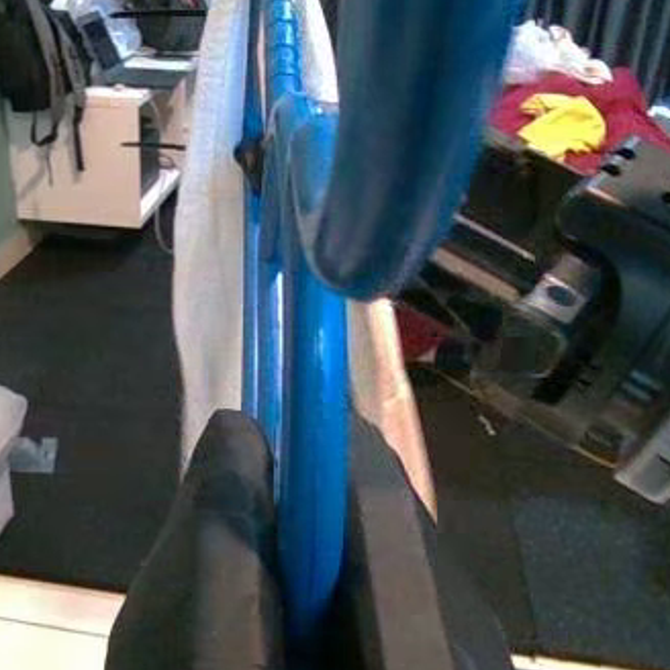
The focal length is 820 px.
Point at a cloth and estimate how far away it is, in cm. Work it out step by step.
Location: (564, 127)
Edge pixels: (526, 124), (605, 131)
Size in the image = √((605 - 526)² + (131 - 124)²) = 79 px
True size ≈ 15.4 cm
Distance from the camera = focal length × true size / size in the image = 820 × 15.4 / 79 = 159.8 cm
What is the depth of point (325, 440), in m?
0.069
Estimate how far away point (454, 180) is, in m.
0.084
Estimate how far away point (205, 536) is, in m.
0.069
